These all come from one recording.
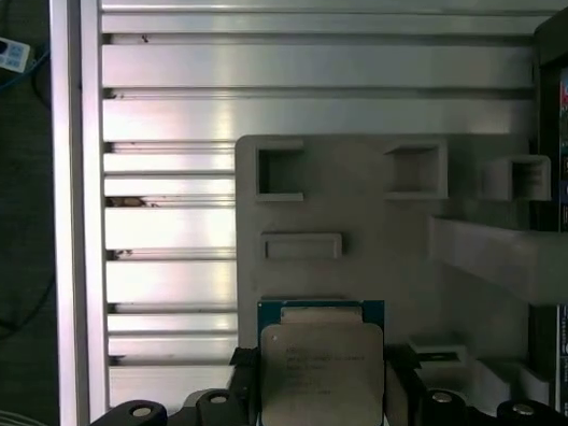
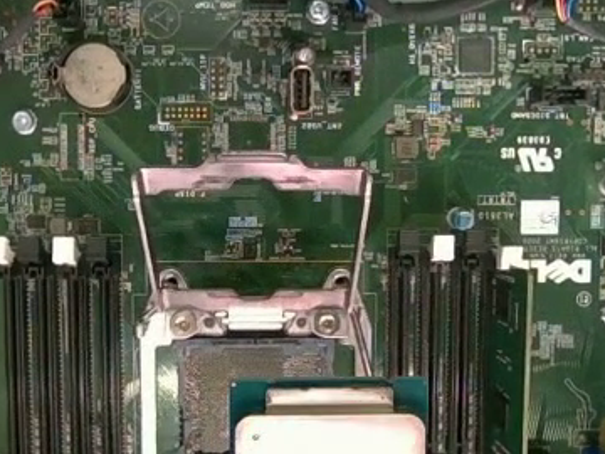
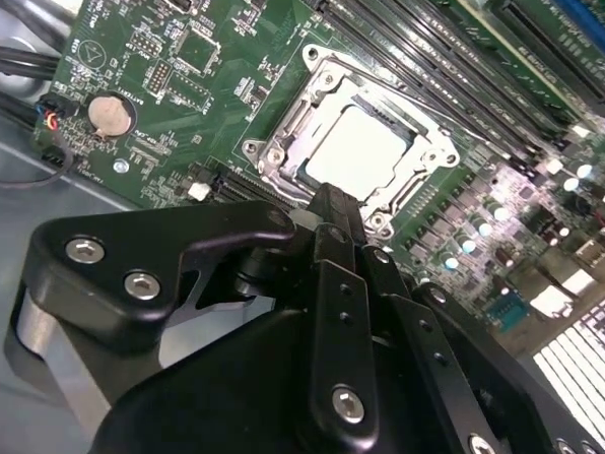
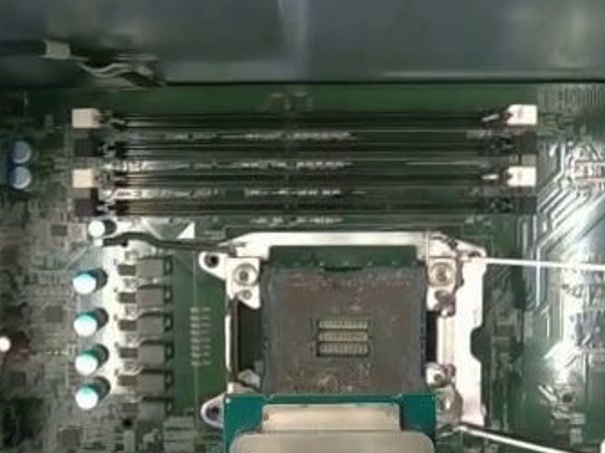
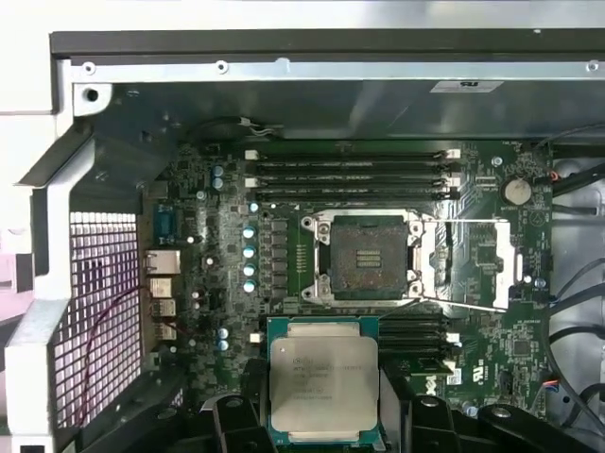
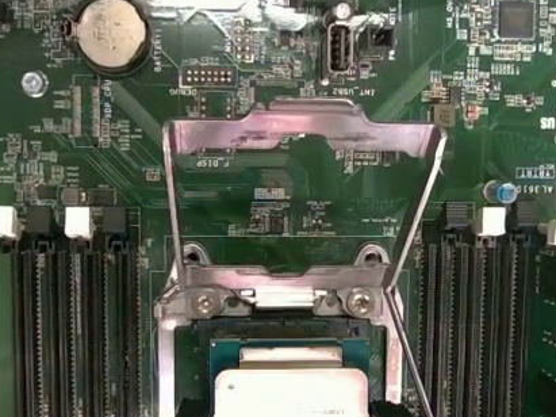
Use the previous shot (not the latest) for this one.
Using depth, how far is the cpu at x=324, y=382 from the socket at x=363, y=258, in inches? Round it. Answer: About 6 in.
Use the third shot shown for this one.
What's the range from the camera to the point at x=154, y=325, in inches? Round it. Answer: About 3 in.
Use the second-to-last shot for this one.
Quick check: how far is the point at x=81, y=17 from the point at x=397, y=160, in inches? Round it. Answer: About 9 in.
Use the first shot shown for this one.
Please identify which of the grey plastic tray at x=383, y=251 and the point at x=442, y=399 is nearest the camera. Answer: The point at x=442, y=399.
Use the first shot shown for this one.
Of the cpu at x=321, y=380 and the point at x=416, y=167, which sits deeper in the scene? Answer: The point at x=416, y=167.
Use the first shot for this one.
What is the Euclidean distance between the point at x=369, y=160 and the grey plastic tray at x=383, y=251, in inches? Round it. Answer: About 3 in.
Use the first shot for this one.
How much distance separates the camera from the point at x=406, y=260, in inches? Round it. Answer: About 12 in.
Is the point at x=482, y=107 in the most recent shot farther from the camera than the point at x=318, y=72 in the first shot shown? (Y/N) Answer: N.
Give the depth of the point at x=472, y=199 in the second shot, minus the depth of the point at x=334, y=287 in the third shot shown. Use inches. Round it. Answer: 5 in.
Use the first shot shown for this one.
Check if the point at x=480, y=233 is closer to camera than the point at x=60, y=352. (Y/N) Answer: Y.
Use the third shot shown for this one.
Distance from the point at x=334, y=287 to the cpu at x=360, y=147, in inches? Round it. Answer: About 5 in.
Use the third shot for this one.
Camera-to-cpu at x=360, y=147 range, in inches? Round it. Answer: About 8 in.
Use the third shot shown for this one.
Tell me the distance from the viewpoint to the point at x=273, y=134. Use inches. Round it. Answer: About 8 in.
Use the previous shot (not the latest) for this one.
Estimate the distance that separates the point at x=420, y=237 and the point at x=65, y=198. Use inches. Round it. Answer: About 9 in.
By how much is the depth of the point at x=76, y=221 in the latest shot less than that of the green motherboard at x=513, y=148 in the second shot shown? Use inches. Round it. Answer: 3 in.
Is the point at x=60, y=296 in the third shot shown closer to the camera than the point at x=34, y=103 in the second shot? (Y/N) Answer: Y.
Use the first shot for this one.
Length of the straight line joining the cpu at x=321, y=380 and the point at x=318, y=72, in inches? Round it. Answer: About 9 in.
